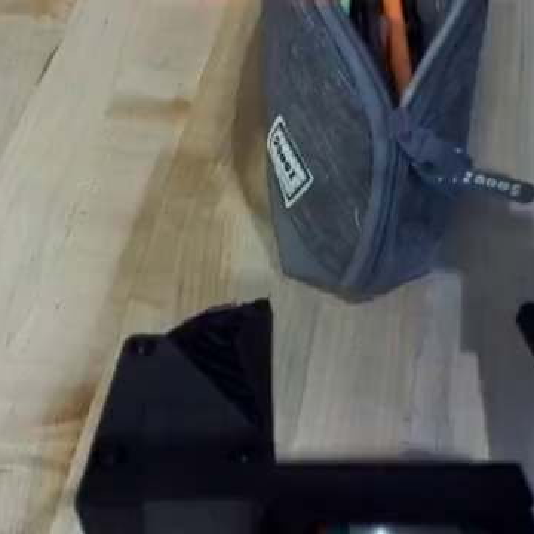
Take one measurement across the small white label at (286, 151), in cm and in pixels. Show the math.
Actual span ~ 3.7 cm
Opposite edges: (276, 120), (301, 196)
Span in the image = sqrt((301 - 276)**2 + (196 - 120)**2) = 80 px
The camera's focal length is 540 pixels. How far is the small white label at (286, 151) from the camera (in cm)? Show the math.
Distance from the camera = focal length * actual span / span in the image = 540 * 3.7 / 80 = 25.0 cm
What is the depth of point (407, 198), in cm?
20.5
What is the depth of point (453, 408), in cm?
24.0
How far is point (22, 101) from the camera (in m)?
0.305
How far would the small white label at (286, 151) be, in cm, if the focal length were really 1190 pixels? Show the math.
Distance from the camera = focal length * actual span / span in the image = 1190 * 3.7 / 80 = 55.0 cm
